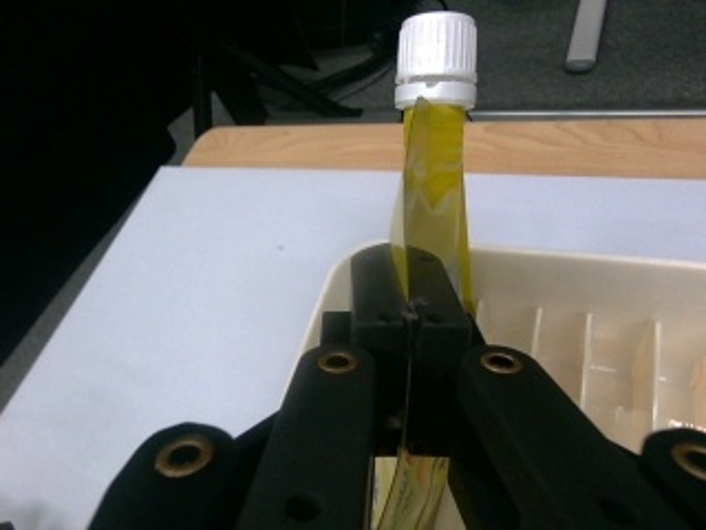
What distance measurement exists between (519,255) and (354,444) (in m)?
0.171

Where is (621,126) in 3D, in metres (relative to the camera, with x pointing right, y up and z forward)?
(0.208, 0.107, 0.374)

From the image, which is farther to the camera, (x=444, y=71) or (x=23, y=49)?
(x=23, y=49)

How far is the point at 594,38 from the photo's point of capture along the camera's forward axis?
52.61 inches

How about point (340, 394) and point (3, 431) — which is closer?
point (340, 394)

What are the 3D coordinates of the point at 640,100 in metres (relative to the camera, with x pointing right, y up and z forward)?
(0.738, 0.422, 1.236)

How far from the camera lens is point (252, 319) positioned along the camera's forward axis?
35.0 centimetres

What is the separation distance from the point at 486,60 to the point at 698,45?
1.801 feet

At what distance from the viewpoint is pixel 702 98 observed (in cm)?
118.4

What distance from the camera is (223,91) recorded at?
142.0cm

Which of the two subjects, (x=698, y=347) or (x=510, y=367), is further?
(x=698, y=347)

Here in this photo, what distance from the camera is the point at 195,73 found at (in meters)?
1.337

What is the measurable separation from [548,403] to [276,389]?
0.268 meters

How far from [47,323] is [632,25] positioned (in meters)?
1.810

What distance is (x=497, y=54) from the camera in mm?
1505

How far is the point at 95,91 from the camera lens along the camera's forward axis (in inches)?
46.61

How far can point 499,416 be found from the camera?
62 millimetres
